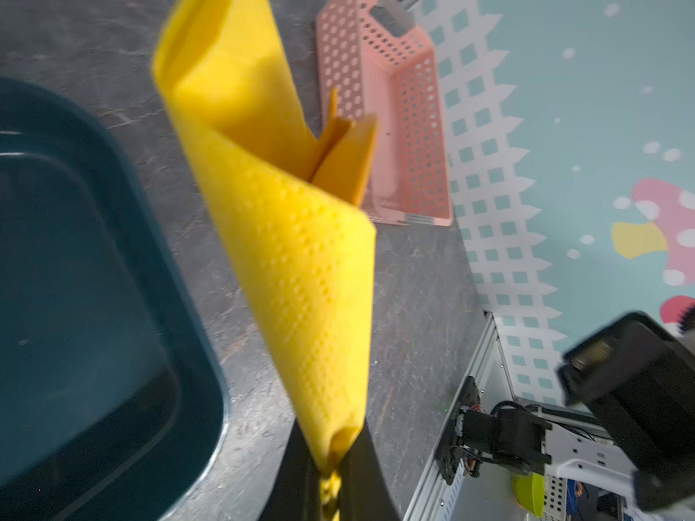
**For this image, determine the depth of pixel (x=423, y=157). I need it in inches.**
approximately 19.8 inches

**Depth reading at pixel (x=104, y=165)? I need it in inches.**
approximately 7.0 inches

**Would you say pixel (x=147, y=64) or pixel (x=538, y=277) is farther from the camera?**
pixel (x=538, y=277)

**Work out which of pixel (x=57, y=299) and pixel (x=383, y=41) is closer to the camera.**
pixel (x=57, y=299)

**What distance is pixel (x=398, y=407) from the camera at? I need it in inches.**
approximately 18.5 inches

